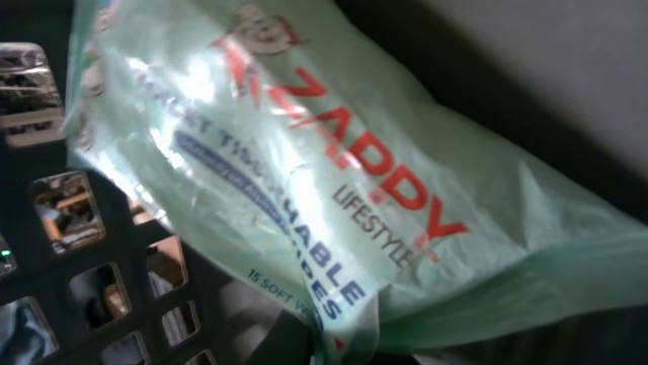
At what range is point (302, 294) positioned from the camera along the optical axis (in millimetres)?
78

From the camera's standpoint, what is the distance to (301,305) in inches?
2.98

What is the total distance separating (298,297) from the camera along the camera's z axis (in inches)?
3.05

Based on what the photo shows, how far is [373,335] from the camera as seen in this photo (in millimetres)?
61

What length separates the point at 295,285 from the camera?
80 millimetres

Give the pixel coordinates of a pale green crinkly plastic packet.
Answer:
(303, 183)

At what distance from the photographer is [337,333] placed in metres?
0.067
